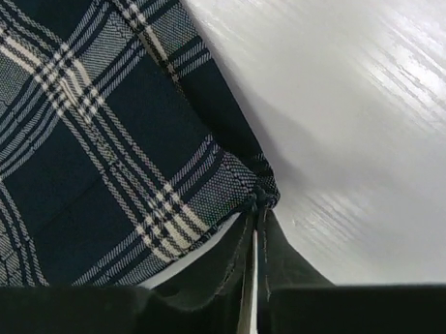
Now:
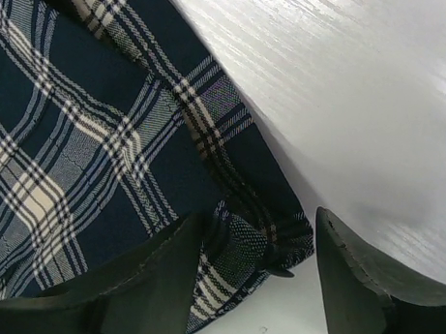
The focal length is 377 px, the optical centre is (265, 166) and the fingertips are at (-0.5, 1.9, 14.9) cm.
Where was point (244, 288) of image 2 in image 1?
[215, 226]
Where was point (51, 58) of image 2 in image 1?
out of view
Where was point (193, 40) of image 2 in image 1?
out of view
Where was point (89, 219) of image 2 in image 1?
[19, 161]
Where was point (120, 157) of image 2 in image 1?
[58, 90]
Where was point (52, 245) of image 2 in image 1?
out of view
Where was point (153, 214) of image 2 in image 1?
[108, 152]
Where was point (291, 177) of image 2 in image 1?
[250, 118]
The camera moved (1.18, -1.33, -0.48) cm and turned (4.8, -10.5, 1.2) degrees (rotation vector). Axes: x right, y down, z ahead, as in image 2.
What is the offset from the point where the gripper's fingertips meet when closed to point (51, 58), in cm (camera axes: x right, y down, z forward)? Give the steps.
Same point in image 1: out of view, so can't triangulate
Depth ≈ 18.4 cm
Right of the camera = (x − centre x) × depth ÷ focal length = (51 − 265) × 18.4 ÷ 377 = -10.4 cm
Down from the camera = (y − centre y) × depth ÷ focal length = (58 − 166) × 18.4 ÷ 377 = -5.3 cm
Offset = (right, down, depth) − fingertips = (-10.4, -5.3, 18.4) − (-0.5, 1.9, 14.9) = (-9.9, -7.2, 3.5) cm
If I closed now, would that point be between the fingertips? no
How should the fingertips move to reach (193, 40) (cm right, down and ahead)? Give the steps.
Same point in image 1: out of view, so can't triangulate
Depth ≈ 17.3 cm
Right of the camera = (x − centre x) × depth ÷ focal length = (193 − 265) × 17.3 ÷ 377 = -3.3 cm
Down from the camera = (y − centre y) × depth ÷ focal length = (40 − 166) × 17.3 ÷ 377 = -5.8 cm
Offset = (right, down, depth) − fingertips = (-3.3, -5.8, 17.3) − (-0.5, 1.9, 14.9) = (-2.8, -7.7, 2.4) cm
If I closed now, would that point be between the fingertips? no
